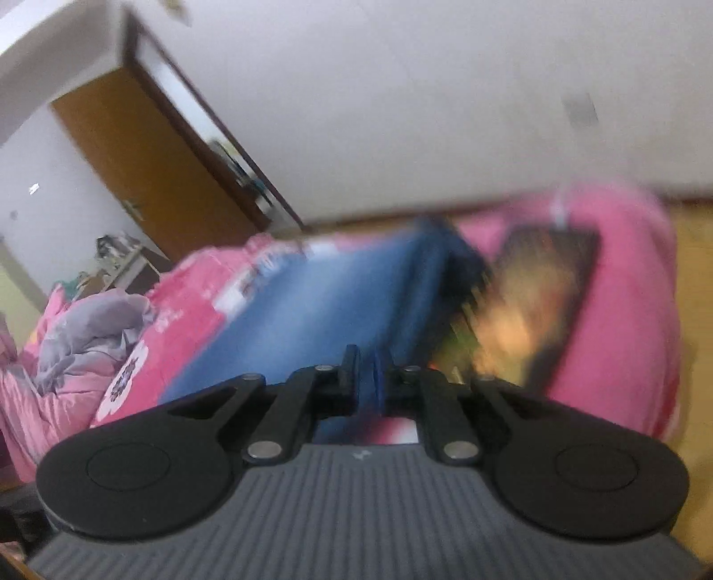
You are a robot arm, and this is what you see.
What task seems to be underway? The gripper seems to be handling or folding a blue cloth on a bed.
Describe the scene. A black gripper is in the foreground of a tilted, slightly blurry view of a bedroom. Beyond it, a blue cloth and a dark rectangular item with a colourful patch lie on pink bedding. A brown door, pale walls and a pile of grey and pink fabric are also visible.
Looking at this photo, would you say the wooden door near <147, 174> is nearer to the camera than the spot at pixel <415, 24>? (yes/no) no
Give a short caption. Gripper over a bed with blue cloth
